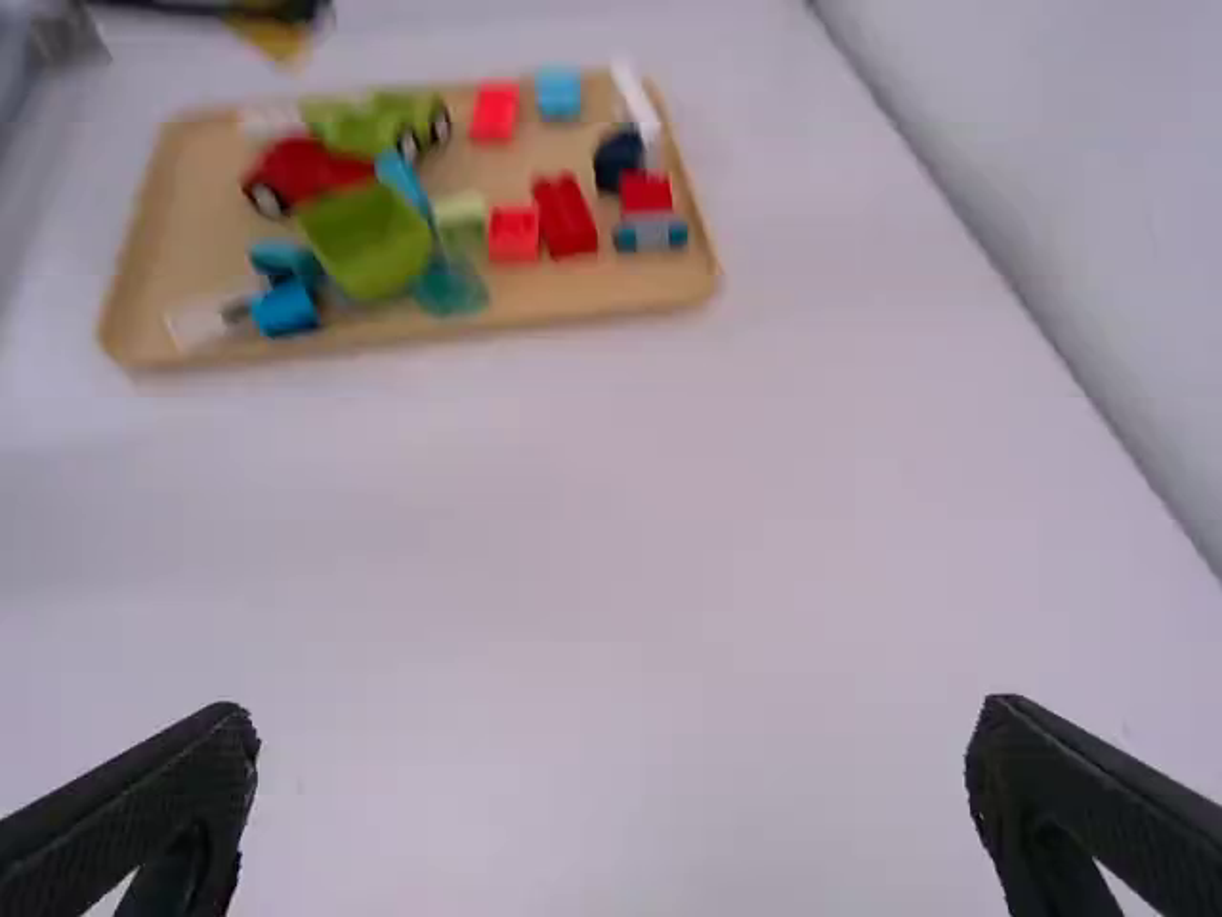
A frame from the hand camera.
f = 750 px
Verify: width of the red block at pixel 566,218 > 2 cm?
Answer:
yes
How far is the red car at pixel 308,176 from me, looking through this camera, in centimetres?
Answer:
Somewhere near 50.0 cm.
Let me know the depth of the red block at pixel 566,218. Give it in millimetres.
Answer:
Roughly 481 mm from the viewpoint.
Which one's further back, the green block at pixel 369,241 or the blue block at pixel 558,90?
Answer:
The blue block is the more distant one.
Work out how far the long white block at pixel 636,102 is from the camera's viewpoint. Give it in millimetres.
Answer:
That's 529 mm.
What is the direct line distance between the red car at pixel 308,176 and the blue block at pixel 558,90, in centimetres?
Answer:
They're about 20.1 cm apart.
